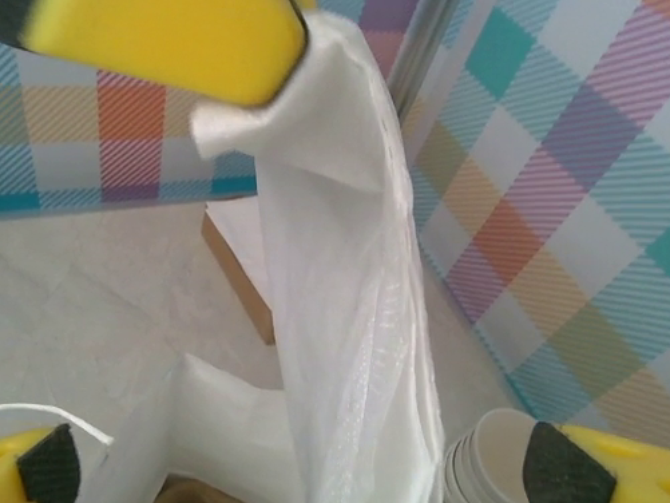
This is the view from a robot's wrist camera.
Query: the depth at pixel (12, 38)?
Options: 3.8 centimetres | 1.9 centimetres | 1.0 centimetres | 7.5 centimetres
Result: 7.5 centimetres
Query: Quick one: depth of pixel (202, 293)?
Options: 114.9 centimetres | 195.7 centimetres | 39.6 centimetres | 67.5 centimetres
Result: 67.5 centimetres
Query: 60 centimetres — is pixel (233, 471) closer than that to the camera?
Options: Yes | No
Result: Yes
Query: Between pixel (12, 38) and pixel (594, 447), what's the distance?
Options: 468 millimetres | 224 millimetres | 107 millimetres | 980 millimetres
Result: 107 millimetres
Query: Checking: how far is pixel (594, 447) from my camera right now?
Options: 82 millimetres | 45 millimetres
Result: 82 millimetres
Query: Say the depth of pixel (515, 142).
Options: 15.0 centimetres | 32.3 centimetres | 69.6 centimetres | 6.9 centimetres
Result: 69.6 centimetres
